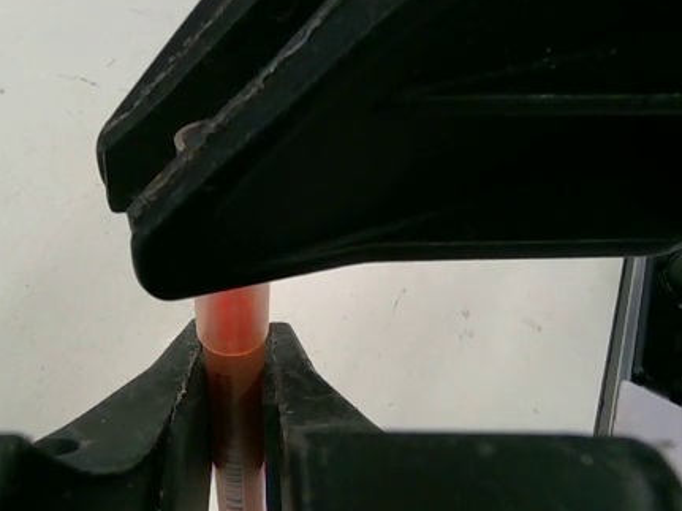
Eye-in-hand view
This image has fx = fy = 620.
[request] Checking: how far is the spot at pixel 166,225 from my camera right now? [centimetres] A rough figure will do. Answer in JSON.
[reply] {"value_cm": 7}
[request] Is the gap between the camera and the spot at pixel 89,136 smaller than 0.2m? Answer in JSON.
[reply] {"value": false}
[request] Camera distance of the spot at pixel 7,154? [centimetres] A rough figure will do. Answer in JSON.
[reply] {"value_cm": 45}
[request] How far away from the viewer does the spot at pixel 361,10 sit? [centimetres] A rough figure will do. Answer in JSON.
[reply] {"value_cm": 6}
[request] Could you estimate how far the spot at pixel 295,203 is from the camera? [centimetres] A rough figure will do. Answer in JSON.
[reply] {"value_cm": 7}
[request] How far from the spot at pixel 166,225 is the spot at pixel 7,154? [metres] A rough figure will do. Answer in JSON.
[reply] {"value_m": 0.45}
